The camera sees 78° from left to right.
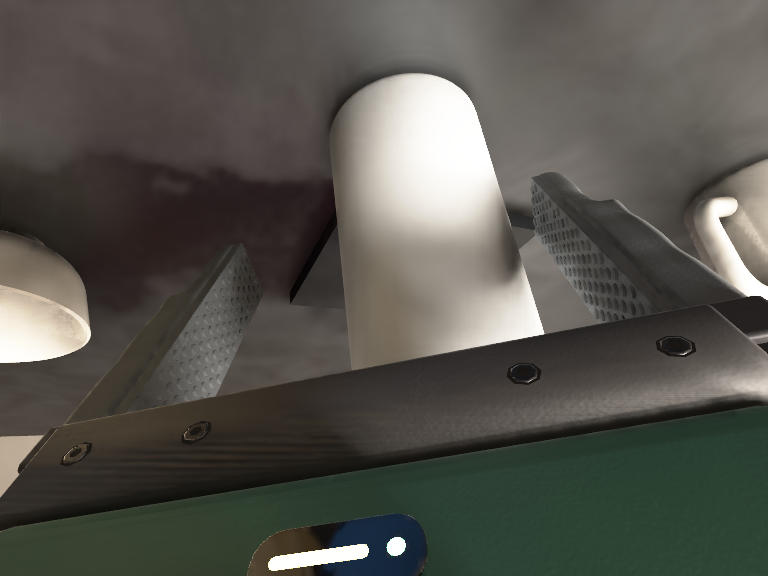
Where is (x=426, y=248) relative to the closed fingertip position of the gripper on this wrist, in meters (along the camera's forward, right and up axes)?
(-0.039, 0.011, -0.007)

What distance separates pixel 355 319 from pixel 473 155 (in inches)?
2.88

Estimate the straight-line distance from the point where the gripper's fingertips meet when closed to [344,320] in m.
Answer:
0.208

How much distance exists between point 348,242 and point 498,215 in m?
0.053

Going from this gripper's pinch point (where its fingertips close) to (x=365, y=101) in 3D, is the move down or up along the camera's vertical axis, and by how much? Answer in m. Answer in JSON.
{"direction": "up", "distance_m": 0.053}

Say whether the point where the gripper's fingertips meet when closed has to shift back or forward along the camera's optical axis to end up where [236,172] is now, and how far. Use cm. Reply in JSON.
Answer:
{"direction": "forward", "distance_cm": 3.9}

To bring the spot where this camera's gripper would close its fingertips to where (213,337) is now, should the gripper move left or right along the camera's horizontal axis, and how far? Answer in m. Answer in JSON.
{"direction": "left", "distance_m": 0.055}

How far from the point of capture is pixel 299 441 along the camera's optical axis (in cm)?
6.7

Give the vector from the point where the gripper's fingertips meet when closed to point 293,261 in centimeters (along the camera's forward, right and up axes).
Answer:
(11.3, -5.8, -0.2)

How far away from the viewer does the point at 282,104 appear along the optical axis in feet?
0.634

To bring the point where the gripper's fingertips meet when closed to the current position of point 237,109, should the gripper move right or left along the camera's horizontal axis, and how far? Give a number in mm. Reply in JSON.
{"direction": "left", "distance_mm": 61}

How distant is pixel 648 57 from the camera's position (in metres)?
0.196

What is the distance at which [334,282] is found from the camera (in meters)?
0.308

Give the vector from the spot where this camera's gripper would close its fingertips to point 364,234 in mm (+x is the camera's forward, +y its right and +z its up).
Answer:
(-25, -8, -1)

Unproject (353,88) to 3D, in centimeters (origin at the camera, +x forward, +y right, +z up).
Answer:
(19.1, -1.2, 8.0)

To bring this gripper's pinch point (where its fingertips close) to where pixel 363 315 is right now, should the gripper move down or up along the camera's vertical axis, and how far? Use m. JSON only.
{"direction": "down", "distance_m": 0.028}

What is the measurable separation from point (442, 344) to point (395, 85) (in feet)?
0.345

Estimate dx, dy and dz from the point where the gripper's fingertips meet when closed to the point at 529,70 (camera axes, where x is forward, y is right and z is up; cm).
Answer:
(0.9, 5.8, 7.0)

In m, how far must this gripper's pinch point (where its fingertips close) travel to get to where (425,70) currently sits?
0.069

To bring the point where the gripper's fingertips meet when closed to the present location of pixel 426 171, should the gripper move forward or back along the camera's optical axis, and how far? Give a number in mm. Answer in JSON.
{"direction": "back", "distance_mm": 25}
